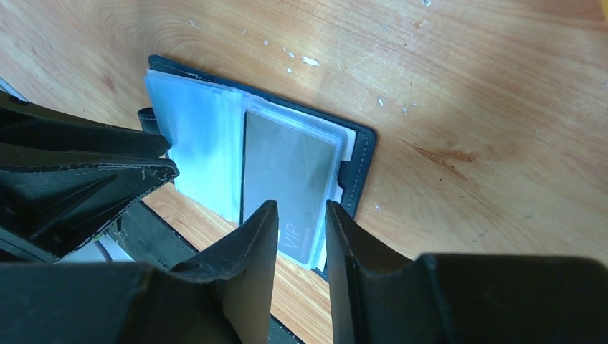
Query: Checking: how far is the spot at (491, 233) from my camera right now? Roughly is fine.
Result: 13 cm.
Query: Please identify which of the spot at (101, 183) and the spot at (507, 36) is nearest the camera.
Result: The spot at (507, 36).
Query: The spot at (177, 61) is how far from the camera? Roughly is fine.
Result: 20 cm.
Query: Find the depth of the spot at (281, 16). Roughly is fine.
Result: 14 cm.
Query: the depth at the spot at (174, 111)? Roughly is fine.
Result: 20 cm.
